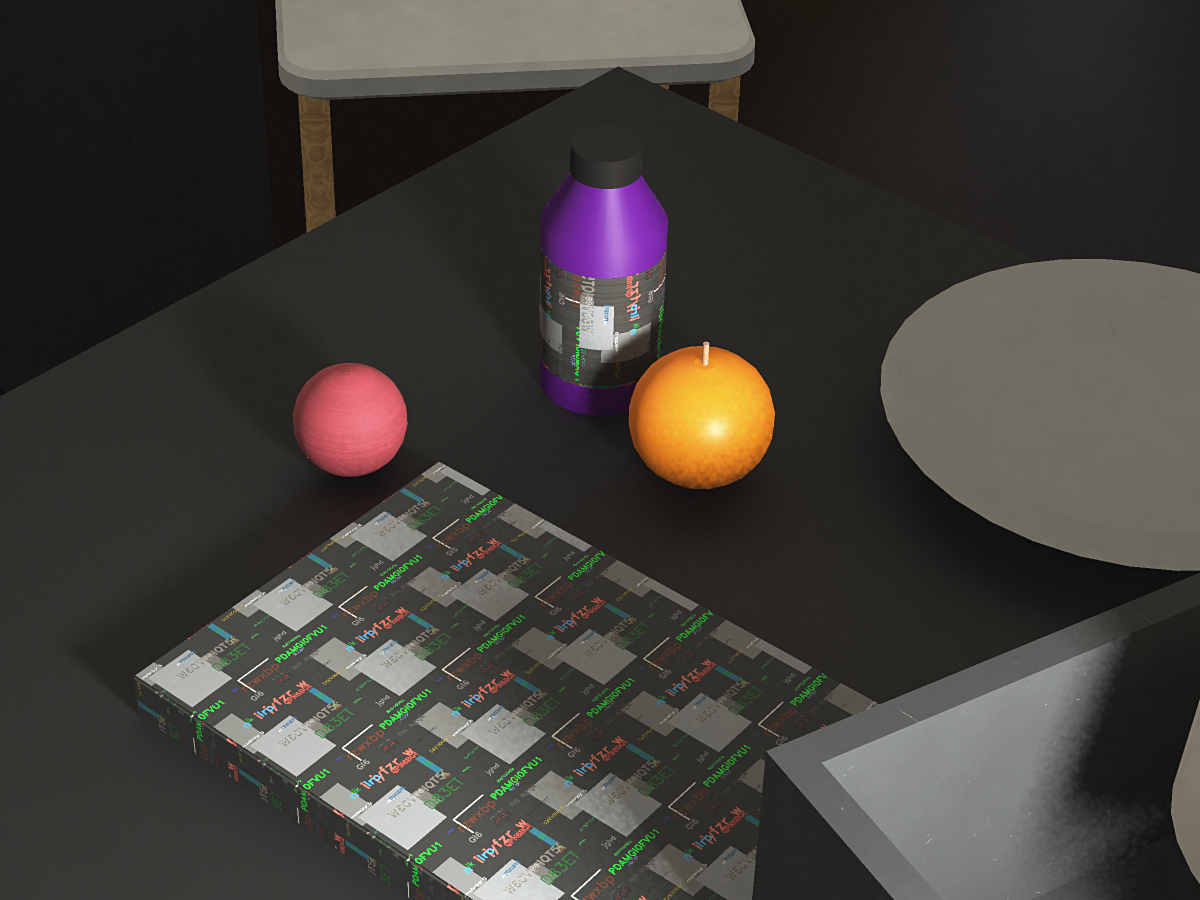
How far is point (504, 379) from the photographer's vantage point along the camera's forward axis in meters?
1.062

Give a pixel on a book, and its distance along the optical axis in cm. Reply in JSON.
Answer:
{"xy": [494, 708], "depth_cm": 87.1}

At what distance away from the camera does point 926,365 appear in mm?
1049

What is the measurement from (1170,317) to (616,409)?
261mm

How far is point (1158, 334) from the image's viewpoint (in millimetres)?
1085

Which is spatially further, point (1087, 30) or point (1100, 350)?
point (1087, 30)

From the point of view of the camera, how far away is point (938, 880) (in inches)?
31.03

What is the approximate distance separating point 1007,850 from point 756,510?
0.234 m

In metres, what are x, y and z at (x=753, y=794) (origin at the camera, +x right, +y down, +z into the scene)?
(0.054, 0.122, 0.841)

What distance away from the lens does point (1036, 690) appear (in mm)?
753

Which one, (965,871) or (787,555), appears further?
(787,555)

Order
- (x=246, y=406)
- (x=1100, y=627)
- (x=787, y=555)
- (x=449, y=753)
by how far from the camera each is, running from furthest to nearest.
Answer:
(x=246, y=406) > (x=787, y=555) > (x=449, y=753) > (x=1100, y=627)

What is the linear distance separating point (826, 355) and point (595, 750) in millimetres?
291

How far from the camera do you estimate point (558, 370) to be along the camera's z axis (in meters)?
1.036

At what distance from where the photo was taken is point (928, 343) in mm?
1058

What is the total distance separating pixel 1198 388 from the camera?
41.81 inches

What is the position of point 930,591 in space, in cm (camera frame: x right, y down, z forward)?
(13.3, 5.7, 95.7)

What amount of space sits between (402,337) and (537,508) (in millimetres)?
136

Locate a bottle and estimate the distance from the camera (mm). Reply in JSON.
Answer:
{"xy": [601, 275], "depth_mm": 997}
